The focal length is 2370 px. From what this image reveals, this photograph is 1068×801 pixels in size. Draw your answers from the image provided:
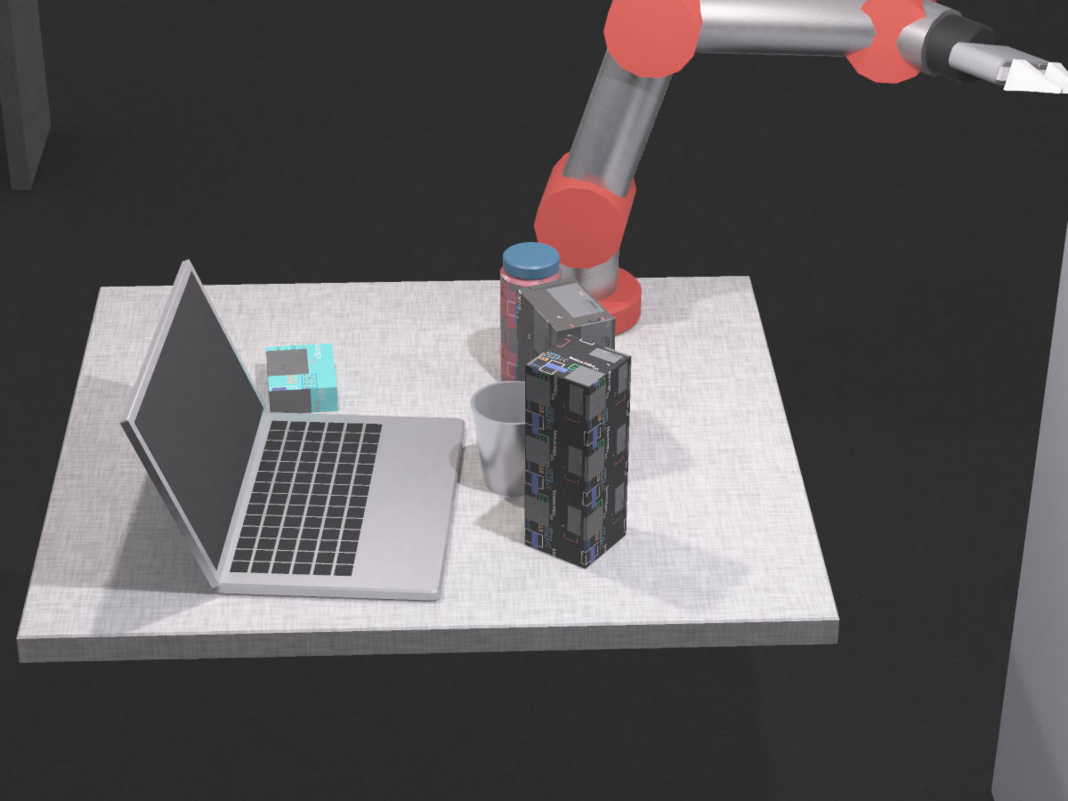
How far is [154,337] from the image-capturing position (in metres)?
2.176

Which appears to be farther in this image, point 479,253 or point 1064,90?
point 479,253

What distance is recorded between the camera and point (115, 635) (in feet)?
6.850

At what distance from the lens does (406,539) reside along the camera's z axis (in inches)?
86.42

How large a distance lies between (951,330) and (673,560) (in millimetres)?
2074

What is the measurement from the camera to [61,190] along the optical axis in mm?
4619

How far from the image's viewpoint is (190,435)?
2.174 meters

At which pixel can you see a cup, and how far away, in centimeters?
[501, 435], 223.5 centimeters

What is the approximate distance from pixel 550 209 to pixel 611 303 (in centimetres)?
13.3

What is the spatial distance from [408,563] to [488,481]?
0.521 feet

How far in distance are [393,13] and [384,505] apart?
3.331 metres

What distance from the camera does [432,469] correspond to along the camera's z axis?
2.299 metres

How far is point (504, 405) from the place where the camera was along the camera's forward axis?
2300mm

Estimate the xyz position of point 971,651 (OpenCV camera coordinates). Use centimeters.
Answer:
(62.0, 35.5, 335.5)

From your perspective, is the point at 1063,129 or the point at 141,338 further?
the point at 1063,129

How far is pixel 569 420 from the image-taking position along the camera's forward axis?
210.7 centimetres

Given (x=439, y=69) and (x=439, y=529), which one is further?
(x=439, y=69)

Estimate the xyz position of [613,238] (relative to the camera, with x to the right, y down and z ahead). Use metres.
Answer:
(0.084, -0.170, 2.483)
